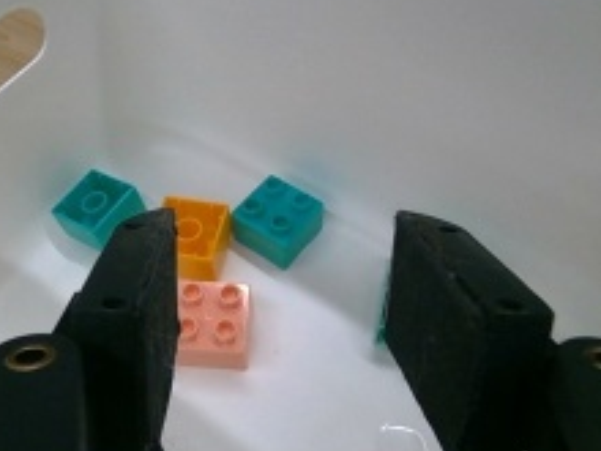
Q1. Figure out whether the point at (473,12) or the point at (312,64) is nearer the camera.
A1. The point at (473,12).

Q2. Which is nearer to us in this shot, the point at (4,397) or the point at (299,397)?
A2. The point at (4,397).

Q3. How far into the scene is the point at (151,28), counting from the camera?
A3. 267 mm.

